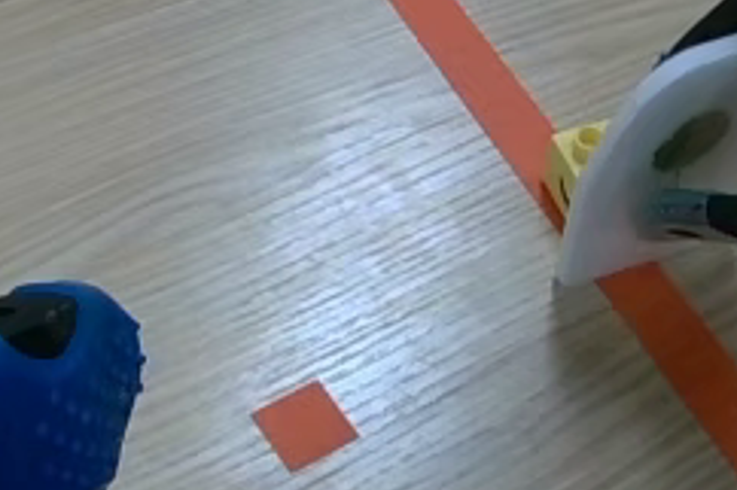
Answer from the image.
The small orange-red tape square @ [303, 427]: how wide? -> Best guess: 19 mm.
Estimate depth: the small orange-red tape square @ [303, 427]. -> Estimated at 304 mm.
